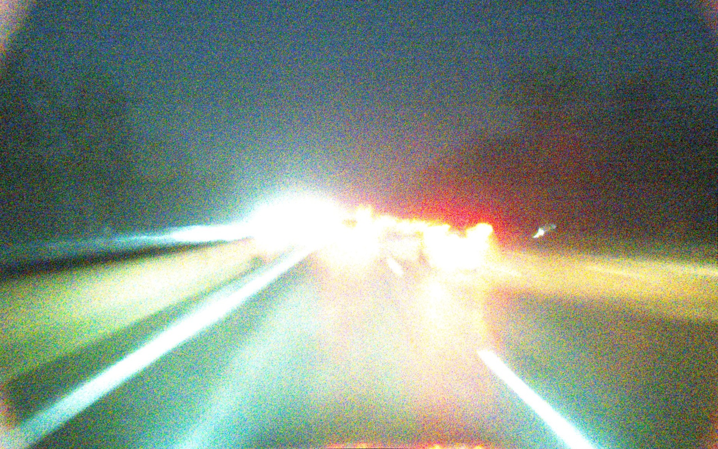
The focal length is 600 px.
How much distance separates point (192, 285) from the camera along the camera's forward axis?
1267 cm

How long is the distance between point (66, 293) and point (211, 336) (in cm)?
188

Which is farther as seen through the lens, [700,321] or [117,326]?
[700,321]

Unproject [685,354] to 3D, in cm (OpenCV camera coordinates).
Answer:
(386, 153, 728)

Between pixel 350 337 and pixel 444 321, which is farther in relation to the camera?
pixel 444 321

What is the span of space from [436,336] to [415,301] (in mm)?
3797

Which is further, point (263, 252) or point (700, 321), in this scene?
point (263, 252)

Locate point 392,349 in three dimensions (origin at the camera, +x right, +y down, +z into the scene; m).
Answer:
(0.34, 1.50, 7.39)

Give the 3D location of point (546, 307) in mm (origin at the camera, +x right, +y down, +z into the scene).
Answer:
(3360, 1537, 11195)

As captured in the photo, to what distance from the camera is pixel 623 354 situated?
23.4 feet

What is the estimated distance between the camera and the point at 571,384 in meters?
5.85

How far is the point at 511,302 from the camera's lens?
39.5 feet

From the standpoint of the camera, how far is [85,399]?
17.1 feet

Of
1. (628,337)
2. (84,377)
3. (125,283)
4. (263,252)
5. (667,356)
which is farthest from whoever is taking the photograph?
(263,252)

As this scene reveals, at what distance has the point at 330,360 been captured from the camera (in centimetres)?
661

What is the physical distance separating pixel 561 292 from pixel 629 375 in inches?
291

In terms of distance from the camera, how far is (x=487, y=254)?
18.3 metres

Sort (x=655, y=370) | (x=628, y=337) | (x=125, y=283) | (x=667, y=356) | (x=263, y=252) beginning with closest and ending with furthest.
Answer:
(x=655, y=370) < (x=667, y=356) < (x=628, y=337) < (x=125, y=283) < (x=263, y=252)

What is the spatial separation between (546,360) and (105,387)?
15.3 ft

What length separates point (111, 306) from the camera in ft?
28.0

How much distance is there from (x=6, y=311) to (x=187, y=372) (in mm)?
1828

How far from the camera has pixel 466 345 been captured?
7.71 meters

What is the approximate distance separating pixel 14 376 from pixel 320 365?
2.93 metres
